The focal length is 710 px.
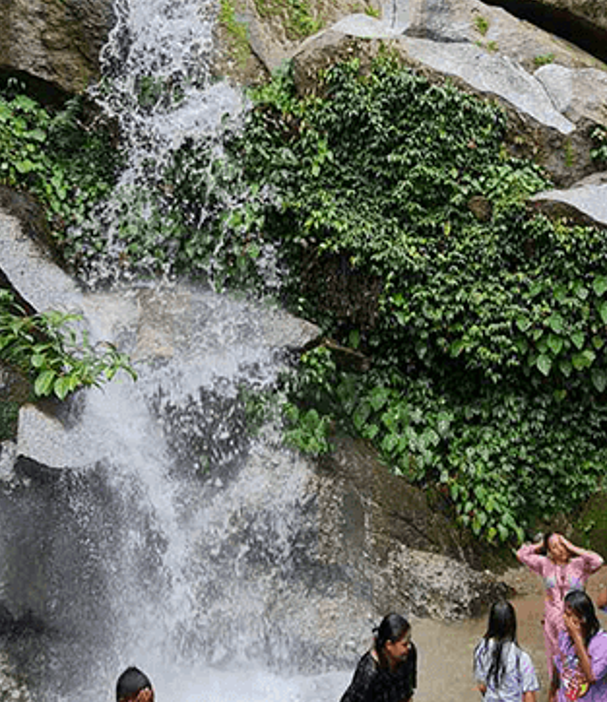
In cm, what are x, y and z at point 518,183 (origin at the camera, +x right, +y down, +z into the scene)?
(284, -223, 898)

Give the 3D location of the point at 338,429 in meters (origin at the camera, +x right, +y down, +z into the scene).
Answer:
(0.44, 0.88, 8.69)

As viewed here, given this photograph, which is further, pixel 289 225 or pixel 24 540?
pixel 289 225

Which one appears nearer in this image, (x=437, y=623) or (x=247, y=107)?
(x=437, y=623)

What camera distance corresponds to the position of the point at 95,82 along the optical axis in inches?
380

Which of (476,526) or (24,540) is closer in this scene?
(24,540)

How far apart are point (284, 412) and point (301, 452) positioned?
0.51 metres

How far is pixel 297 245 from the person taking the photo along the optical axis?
910cm

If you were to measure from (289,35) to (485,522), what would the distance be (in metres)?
7.71

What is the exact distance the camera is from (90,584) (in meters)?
7.18

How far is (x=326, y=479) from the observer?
812cm

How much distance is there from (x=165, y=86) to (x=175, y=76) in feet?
0.69

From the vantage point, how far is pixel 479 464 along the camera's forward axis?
844cm

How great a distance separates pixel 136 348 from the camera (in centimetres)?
822

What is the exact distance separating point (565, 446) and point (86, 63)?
8.06 meters

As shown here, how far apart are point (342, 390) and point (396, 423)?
2.49 ft

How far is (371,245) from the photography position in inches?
343

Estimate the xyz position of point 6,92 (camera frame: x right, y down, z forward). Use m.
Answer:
(-3.97, -3.52, 9.40)

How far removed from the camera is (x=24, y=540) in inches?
272

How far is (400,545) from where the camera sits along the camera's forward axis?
26.6 feet

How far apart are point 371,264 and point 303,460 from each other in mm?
2471
